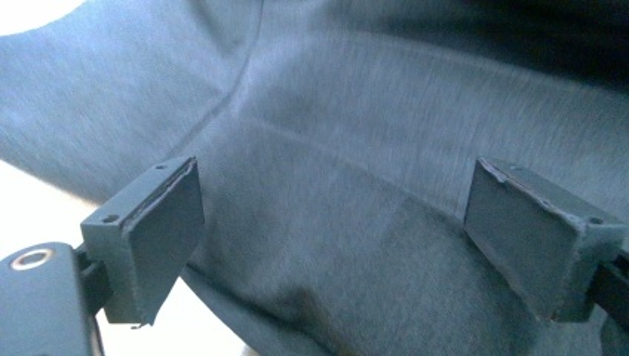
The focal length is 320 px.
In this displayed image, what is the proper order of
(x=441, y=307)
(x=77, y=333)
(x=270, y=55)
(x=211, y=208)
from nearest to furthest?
(x=77, y=333) < (x=441, y=307) < (x=211, y=208) < (x=270, y=55)

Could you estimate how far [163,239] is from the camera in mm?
77

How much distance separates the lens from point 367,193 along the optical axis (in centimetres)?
11.2

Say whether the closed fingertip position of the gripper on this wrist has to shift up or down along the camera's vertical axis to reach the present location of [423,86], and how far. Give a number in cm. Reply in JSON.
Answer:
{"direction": "up", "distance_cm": 4.4}

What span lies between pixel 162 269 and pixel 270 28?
0.13 meters

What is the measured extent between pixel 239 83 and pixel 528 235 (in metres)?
0.13

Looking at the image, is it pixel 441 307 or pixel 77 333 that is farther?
pixel 441 307

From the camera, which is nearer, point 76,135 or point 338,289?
point 338,289

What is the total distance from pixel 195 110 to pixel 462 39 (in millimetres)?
121

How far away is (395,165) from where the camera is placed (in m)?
0.12

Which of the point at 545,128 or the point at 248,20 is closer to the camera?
the point at 545,128

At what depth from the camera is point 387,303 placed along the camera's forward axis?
0.308 feet

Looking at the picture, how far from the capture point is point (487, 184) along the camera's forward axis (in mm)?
88

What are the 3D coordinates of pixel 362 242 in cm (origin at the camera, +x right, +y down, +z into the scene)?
(1.5, 2.0, 10.2)

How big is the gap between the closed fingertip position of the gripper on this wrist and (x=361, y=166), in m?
0.01

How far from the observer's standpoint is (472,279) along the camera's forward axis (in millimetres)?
93

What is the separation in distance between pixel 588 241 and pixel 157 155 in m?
0.14

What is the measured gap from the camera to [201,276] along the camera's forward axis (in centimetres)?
11.1

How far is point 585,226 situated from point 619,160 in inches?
2.58

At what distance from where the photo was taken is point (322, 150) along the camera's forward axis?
124 mm

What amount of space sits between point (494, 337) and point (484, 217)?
0.03 metres

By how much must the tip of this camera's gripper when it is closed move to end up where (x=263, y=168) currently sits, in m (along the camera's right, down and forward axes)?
(-0.029, -0.011, 0.008)

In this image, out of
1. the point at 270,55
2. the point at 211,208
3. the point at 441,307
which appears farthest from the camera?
the point at 270,55

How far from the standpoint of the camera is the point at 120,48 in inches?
6.36

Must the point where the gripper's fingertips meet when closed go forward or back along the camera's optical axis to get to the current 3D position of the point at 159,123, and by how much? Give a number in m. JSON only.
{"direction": "forward", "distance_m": 0.029}

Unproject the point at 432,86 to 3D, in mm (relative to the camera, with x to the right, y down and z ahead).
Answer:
(46, -36, 126)

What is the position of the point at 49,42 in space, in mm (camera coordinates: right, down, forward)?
(-135, -70, 163)
